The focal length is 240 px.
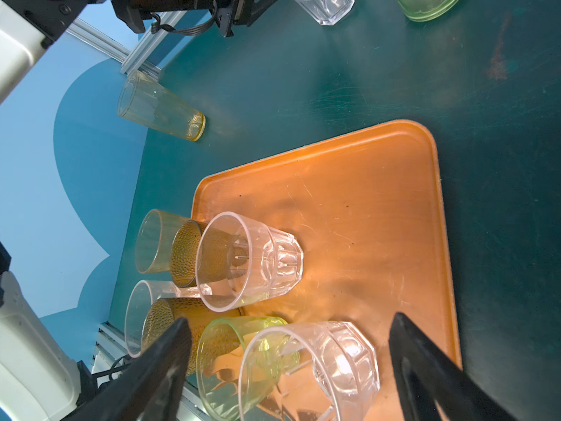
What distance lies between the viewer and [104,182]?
0.66m

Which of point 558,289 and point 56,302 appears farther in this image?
point 56,302

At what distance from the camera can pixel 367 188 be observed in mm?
238

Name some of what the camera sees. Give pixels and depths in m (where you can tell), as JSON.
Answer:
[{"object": "tall amber glass", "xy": [161, 105]}, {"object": "orange tray", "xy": [365, 204], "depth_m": 0.237}]

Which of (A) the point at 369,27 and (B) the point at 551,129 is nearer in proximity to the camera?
(B) the point at 551,129

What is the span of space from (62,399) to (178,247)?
202 millimetres

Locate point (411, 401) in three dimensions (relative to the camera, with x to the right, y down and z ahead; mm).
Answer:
(44, 60, 84)

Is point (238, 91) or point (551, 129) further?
point (238, 91)

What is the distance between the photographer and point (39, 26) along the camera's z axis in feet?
0.56

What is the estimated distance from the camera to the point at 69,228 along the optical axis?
2.017ft

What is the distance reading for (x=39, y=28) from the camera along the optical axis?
0.17m

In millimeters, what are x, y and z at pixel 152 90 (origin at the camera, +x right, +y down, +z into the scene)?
(-224, -199, 407)

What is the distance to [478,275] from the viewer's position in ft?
0.58

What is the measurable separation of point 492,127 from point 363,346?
19.6cm

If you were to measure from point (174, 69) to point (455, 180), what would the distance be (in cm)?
76.4

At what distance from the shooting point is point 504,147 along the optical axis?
6.94 inches

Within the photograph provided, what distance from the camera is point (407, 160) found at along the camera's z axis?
21.7cm

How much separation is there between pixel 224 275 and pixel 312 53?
30.2cm
